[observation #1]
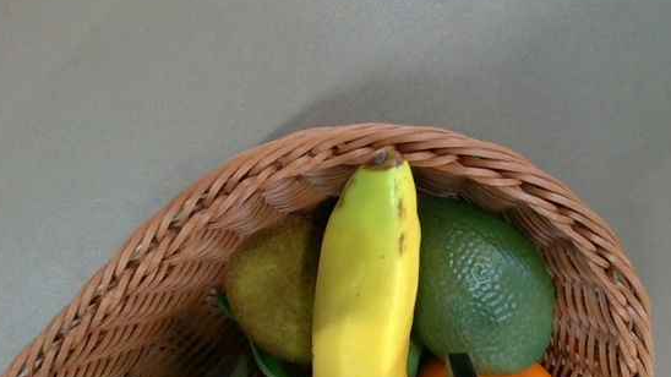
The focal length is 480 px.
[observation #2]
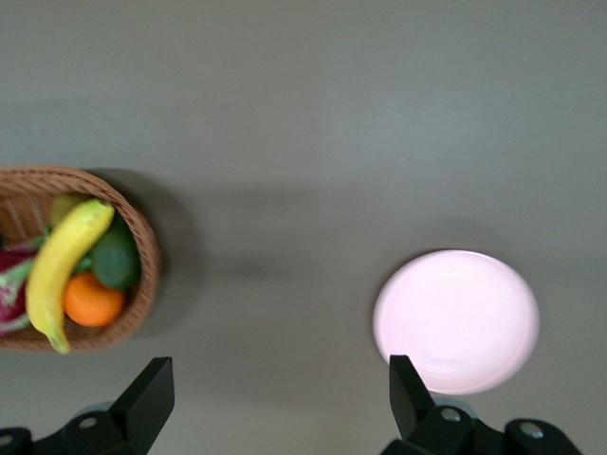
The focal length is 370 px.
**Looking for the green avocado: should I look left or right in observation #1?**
right

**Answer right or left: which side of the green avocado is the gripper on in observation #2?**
right

